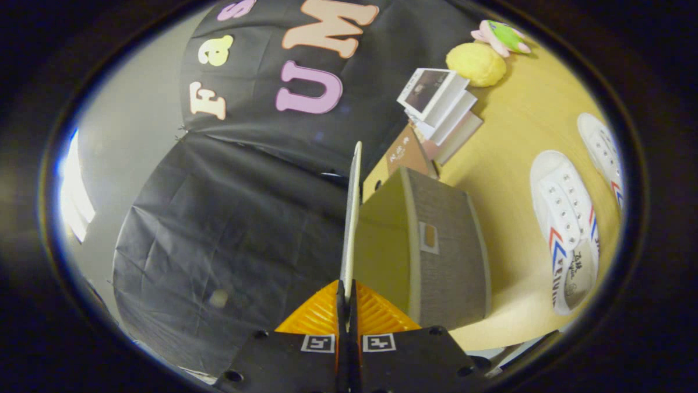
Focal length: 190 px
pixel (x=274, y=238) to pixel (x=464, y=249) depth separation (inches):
24.4
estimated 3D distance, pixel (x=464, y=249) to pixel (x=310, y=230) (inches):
31.9
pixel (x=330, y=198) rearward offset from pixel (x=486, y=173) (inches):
31.4
